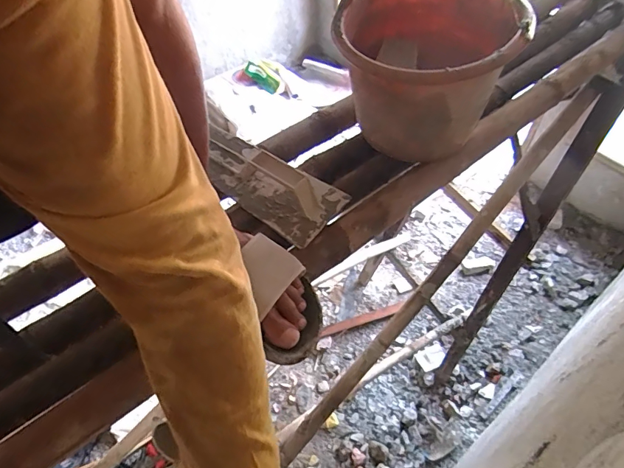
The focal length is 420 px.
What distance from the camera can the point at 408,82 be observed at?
482 millimetres

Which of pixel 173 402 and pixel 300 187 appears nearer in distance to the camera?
pixel 173 402

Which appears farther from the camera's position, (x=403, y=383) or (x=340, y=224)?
(x=403, y=383)

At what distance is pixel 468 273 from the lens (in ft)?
7.954

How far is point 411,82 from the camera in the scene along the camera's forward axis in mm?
481

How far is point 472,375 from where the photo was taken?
2089mm

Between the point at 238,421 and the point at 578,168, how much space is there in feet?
3.944

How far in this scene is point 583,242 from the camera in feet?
8.047

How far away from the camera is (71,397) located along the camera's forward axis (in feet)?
1.541

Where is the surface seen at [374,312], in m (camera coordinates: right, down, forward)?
(0.351, 0.431, 2.309)

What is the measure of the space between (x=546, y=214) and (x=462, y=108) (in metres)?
0.832

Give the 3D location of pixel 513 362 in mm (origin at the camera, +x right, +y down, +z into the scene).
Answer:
(1036, 655, 2108)

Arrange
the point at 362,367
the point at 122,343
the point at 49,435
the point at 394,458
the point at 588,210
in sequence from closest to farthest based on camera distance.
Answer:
the point at 49,435 < the point at 122,343 < the point at 362,367 < the point at 394,458 < the point at 588,210

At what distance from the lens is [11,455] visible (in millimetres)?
437

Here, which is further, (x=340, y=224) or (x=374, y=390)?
(x=374, y=390)

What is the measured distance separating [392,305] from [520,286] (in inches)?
29.69

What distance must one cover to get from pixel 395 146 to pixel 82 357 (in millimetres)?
499

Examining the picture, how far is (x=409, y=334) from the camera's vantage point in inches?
88.84

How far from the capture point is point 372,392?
2.129 m

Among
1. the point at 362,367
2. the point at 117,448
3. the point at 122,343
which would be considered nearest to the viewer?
the point at 122,343

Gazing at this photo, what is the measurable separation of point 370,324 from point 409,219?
0.756 metres

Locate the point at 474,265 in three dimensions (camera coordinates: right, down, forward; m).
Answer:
(0.975, 0.187, 2.452)

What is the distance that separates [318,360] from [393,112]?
1878 millimetres
